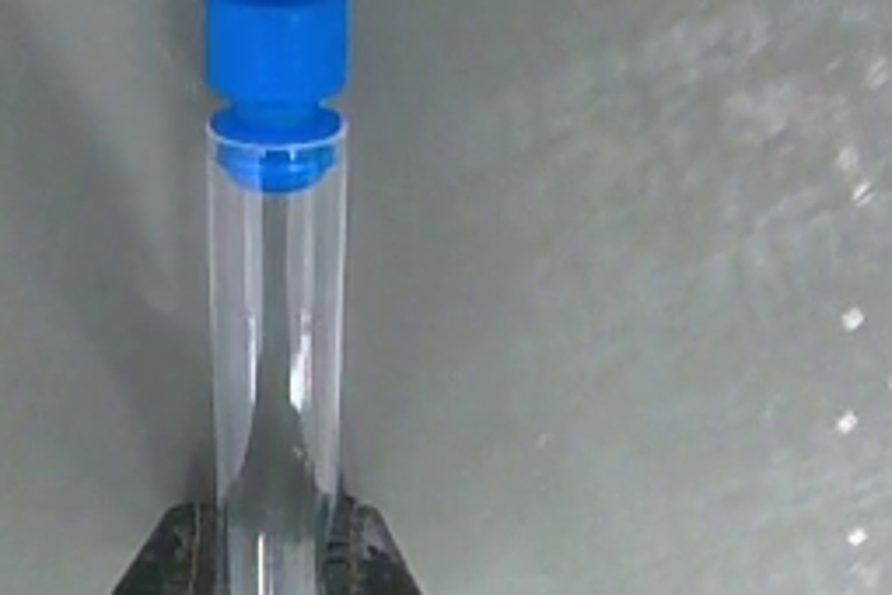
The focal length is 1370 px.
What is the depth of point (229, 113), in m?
0.124
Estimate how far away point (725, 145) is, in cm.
13.7
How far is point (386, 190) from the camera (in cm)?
13.6
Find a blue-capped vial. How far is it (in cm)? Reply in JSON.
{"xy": [271, 29], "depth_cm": 11.8}
